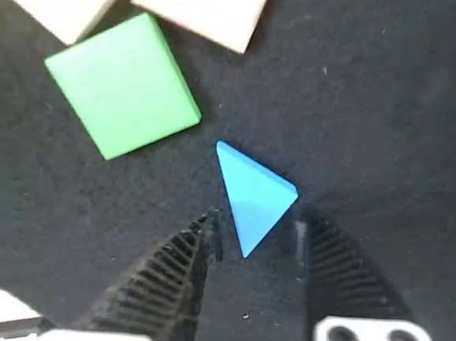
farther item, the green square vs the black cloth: The black cloth.
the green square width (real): 1.5 in.
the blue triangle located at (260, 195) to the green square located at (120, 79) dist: 2.5 in.
